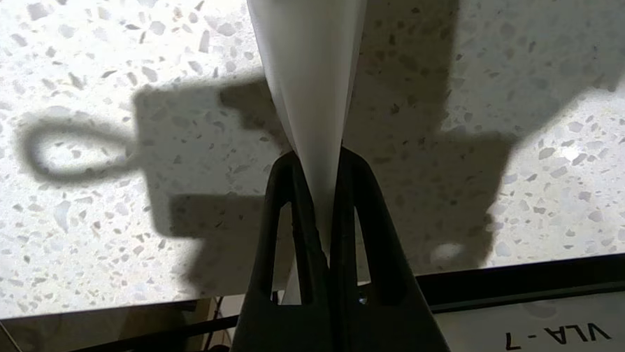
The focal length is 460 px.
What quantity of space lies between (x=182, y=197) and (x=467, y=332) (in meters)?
0.226

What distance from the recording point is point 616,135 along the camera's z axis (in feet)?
0.461

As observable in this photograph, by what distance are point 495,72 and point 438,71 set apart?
0.61 inches

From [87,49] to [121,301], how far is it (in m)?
0.100

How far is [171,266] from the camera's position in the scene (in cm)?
16.6

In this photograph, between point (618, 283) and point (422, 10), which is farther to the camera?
point (618, 283)

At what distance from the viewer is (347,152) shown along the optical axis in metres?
0.127

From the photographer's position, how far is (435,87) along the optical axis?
13.0 cm

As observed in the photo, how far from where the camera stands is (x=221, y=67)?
12.9 centimetres

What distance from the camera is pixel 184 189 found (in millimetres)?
148

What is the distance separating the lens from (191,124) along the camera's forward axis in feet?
0.448

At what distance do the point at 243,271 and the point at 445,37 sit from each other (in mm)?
104

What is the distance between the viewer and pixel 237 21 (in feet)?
0.400

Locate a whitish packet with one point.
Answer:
(310, 34)

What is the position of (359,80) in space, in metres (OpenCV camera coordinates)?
(0.013, -0.027, 0.129)

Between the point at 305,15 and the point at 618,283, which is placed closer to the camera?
the point at 305,15

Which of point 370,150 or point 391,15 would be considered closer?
point 391,15

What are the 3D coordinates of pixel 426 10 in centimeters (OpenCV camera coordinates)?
(2.9, -4.2, 12.0)
